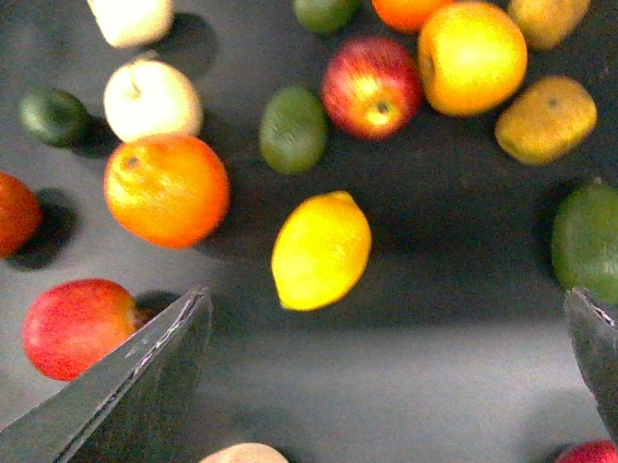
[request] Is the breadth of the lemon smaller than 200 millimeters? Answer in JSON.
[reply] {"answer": true}
